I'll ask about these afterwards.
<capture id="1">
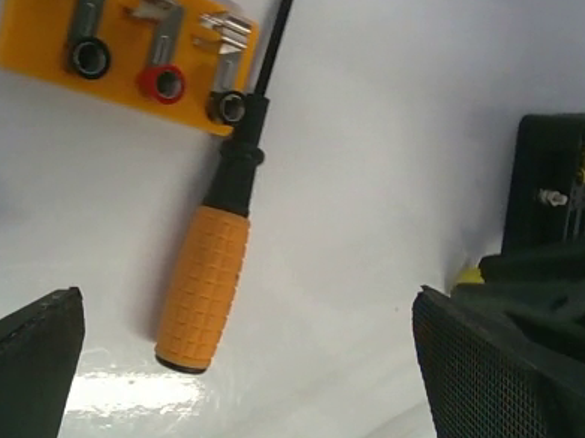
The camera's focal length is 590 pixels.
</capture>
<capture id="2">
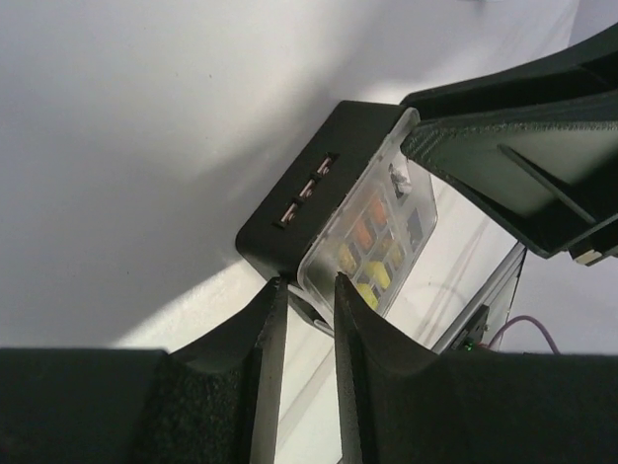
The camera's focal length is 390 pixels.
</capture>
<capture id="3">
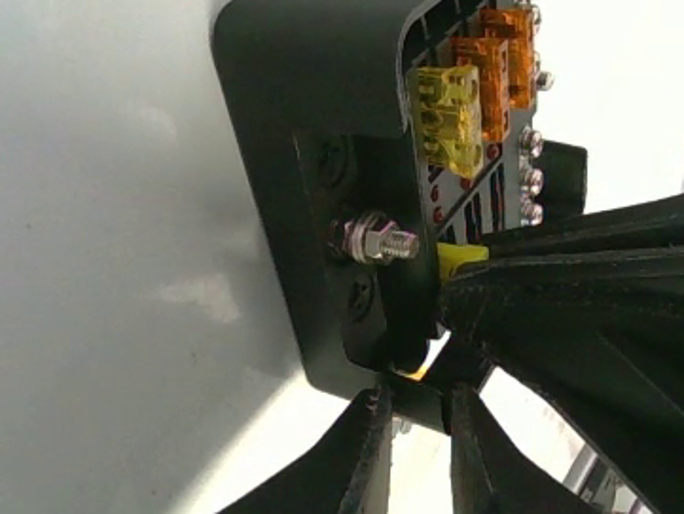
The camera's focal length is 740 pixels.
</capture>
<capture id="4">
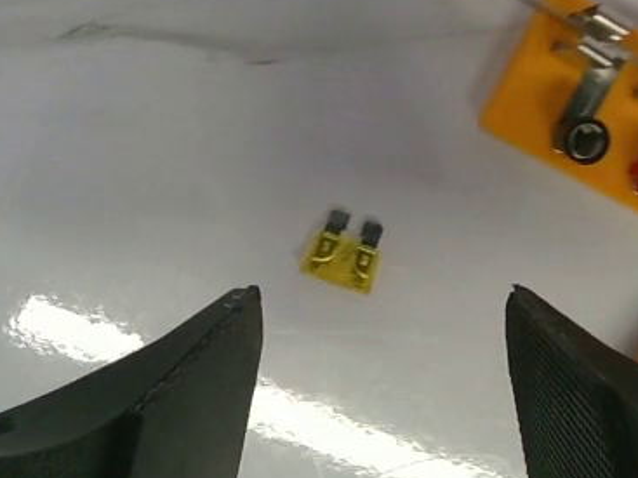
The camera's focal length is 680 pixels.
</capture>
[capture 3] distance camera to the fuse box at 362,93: 4 inches.
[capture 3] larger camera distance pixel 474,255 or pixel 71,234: Pixel 474,255.
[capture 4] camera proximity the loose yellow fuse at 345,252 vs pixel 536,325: Pixel 536,325.
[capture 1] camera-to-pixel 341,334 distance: 10 inches.
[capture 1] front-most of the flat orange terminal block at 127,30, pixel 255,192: The flat orange terminal block at 127,30.
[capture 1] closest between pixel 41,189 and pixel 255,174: Pixel 41,189.
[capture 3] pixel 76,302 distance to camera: 4 inches.
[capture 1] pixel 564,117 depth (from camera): 12 inches.
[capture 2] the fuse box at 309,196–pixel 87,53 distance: 3 inches.
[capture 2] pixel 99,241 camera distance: 4 inches.
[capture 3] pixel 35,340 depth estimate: 4 inches.
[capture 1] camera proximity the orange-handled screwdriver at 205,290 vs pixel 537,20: The orange-handled screwdriver at 205,290.
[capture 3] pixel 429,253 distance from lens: 5 inches.
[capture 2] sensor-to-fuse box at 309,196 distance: 6 inches.
